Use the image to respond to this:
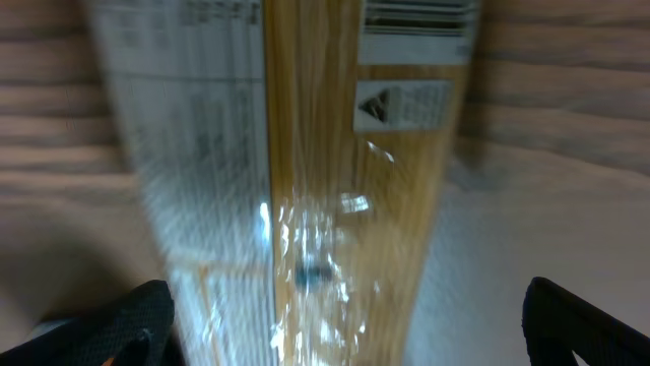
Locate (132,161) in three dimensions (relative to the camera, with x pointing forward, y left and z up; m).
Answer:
(0.111, 0.066, 0.008)

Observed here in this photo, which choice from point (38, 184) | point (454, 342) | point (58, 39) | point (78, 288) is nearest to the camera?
point (58, 39)

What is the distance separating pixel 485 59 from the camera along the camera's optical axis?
0.101 m

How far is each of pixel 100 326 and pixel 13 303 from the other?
11.3 cm

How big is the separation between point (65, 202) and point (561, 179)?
0.184 m

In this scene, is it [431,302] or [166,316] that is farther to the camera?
[431,302]

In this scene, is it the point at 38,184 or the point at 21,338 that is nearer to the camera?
the point at 38,184

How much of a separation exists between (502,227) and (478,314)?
0.052 m

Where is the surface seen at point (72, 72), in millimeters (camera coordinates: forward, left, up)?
(97, 76, 33)

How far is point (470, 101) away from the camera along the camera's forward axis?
0.107 m

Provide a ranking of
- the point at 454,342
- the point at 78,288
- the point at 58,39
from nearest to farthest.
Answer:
the point at 58,39
the point at 78,288
the point at 454,342

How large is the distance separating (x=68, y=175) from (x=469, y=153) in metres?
0.140

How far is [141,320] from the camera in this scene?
0.269 feet

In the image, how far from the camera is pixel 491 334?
16.7cm

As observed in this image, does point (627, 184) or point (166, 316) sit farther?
point (627, 184)

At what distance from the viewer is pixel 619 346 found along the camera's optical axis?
0.061m

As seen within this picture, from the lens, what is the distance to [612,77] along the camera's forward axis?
0.106 meters

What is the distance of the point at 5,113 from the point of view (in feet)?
0.336

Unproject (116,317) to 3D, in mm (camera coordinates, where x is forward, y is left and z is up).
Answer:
(73, 47, -30)

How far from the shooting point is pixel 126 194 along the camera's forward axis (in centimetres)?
11.8

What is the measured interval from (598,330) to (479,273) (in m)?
0.082

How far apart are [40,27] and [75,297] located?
0.108 metres

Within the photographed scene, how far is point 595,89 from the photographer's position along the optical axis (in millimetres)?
107
